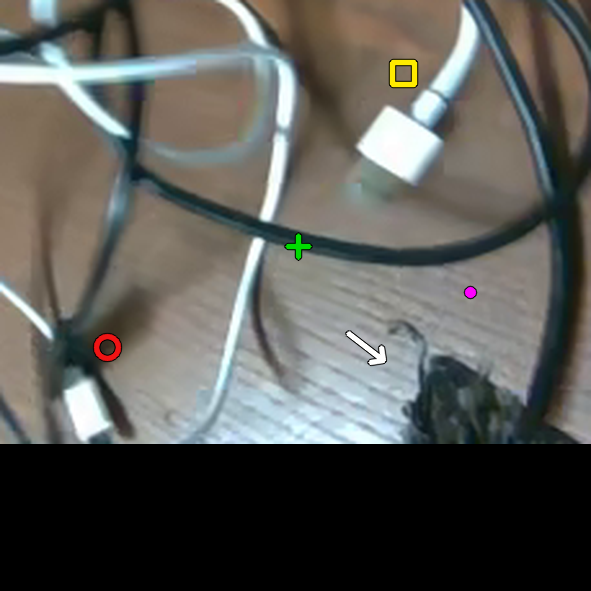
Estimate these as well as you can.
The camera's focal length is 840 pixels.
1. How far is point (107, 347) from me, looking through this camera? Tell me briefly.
Around 10.3 inches.
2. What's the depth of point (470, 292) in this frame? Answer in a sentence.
Its depth is about 8.6 inches.
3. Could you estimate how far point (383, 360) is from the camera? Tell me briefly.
Depth: 8.9 inches.
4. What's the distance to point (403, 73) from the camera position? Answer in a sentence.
Point (403, 73) sits about 9.0 inches away.
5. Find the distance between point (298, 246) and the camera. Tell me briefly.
9.3 inches from the camera.
